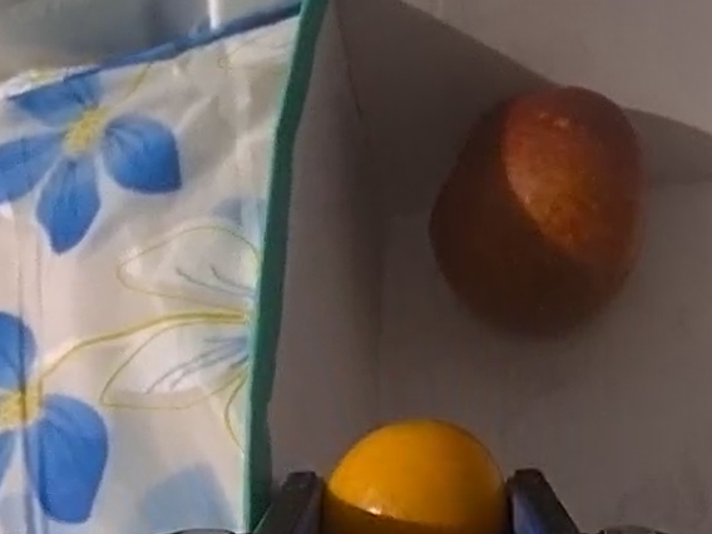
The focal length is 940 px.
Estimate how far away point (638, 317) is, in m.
0.273
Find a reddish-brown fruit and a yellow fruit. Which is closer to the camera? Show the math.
Reddish-brown fruit: at (534, 223), depth ≈ 23.2 cm
Yellow fruit: at (416, 512), depth ≈ 12.8 cm
Comparison: 12.8 < 23.2
Closer: yellow fruit
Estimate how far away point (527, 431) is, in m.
0.258
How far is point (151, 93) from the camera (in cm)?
34.5
